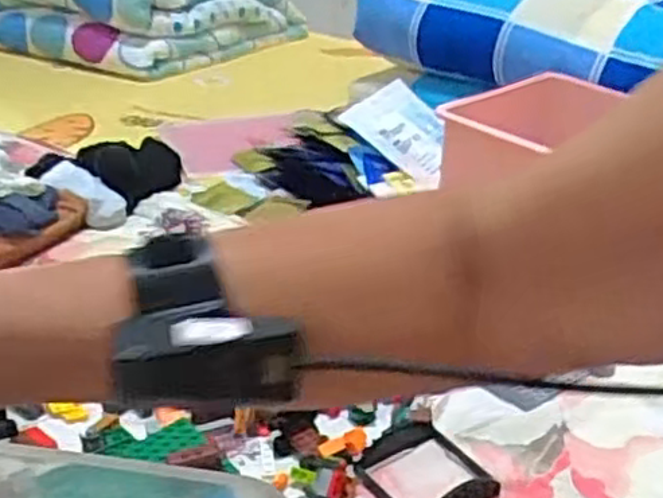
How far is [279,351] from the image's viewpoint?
1.055ft

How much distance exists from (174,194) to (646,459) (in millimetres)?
609

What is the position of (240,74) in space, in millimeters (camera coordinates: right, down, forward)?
(-159, -306, 1540)

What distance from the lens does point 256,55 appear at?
1577 millimetres

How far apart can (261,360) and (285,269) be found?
49 mm

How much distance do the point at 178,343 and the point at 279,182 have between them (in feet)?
2.22

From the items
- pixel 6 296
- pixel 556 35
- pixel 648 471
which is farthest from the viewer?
pixel 556 35

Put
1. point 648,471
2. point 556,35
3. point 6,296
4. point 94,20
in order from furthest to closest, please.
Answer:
point 94,20 → point 556,35 → point 648,471 → point 6,296

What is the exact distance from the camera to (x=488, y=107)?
86.9 centimetres

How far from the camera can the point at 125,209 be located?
0.92 m

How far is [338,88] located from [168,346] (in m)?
1.33

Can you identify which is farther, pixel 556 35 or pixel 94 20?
pixel 94 20

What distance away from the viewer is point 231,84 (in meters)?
1.48

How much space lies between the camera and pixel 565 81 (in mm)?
919

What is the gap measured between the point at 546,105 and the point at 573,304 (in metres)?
0.63

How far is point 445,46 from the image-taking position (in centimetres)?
105.0

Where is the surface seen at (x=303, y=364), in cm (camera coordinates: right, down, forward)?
(-1.1, 4.5, 32.8)

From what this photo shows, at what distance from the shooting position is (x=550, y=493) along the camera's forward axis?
1.623ft

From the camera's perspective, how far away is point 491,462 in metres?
0.53

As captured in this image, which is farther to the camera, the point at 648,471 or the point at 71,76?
the point at 71,76

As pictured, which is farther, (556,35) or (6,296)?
(556,35)

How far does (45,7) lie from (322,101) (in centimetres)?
49.9

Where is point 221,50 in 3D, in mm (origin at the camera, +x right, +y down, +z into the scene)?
(-192, -349, 1548)
